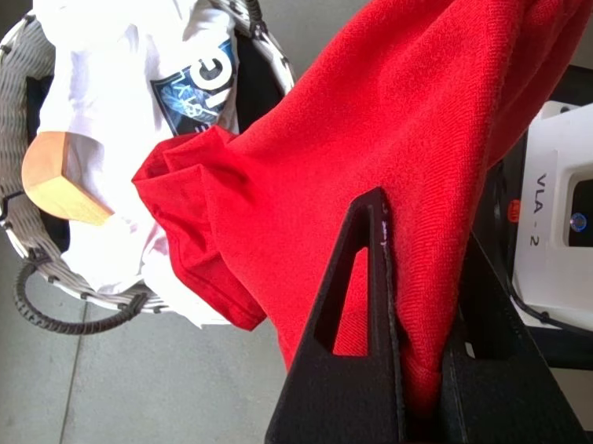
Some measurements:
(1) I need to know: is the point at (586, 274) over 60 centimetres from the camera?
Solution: No
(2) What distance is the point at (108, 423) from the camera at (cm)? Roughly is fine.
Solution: 93 centimetres
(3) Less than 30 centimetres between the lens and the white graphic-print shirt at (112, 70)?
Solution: No
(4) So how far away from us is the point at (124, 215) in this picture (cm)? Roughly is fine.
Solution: 60 centimetres
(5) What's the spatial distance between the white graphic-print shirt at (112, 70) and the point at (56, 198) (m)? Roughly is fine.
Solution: 0.15 metres
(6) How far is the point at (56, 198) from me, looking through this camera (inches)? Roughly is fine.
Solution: 24 inches
